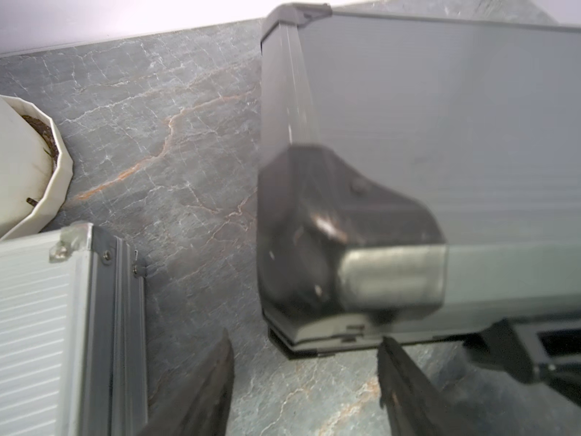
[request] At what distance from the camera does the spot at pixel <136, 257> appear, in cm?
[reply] 18.3 cm
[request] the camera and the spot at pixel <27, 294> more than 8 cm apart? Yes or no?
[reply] yes
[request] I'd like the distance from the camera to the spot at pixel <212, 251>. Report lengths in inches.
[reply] 8.0 in
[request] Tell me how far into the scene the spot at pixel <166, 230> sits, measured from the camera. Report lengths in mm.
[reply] 209 mm
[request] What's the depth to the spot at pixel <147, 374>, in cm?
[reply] 16.9 cm
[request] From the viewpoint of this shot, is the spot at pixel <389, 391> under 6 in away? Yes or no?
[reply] yes
